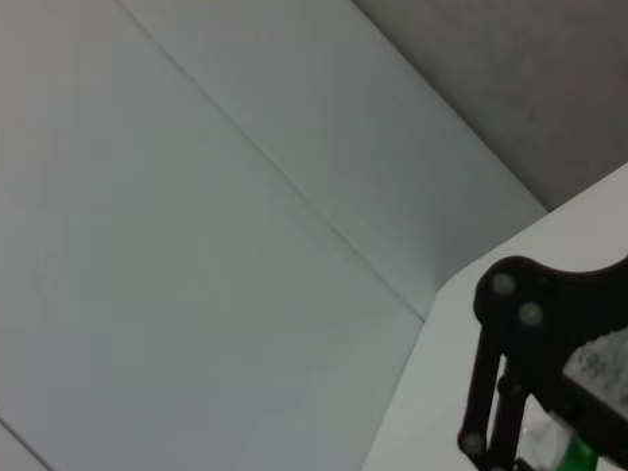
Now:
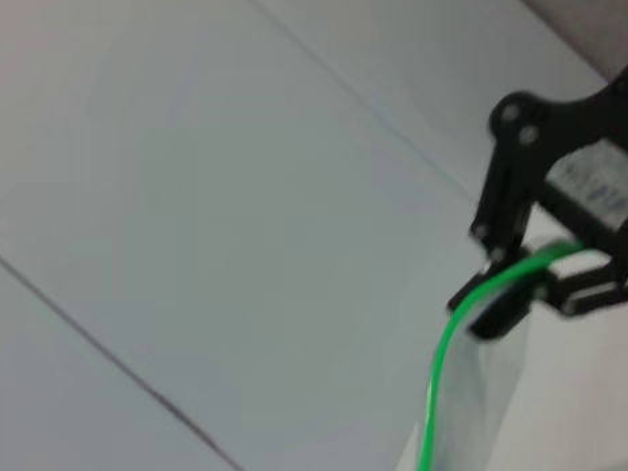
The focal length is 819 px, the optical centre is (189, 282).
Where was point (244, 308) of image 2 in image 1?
[170, 395]
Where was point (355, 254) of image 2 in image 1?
[283, 343]
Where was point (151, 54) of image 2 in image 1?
[88, 130]
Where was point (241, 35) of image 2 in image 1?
[179, 118]
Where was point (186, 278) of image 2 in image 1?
[112, 362]
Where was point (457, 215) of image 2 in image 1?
[383, 308]
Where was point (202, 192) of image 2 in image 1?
[133, 272]
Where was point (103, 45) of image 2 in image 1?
[38, 117]
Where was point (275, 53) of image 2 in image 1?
[212, 138]
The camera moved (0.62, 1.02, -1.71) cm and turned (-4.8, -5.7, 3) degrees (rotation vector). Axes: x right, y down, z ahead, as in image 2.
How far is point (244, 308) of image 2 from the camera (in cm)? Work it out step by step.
Match in image 1: (170, 395)
Lens distortion: small
With the camera's turn undone = (170, 395) rotated by (4.8, 5.7, -3) degrees = (256, 325)
Shift in y = 325 − 308 = 17 px
Pixels from centre = 325 − 282 = 43 px
Depth = (focal length × move down − pixels from centre × move ahead) / shift = (819 × 1.02 − 43 × (-1.71)) / 17 = (835.38 − (-73.53)) / 17 = 908.91 / 17 = 53.5 cm
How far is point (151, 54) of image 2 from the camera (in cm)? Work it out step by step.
Match in image 1: (88, 130)
Lens distortion: small
With the camera's turn undone = (88, 130) rotated by (4.8, 5.7, -3) degrees = (159, 63)
Shift in y = 63 − 54 = 9 px, too small to triangulate
Estimated depth ≈ 57.3 cm
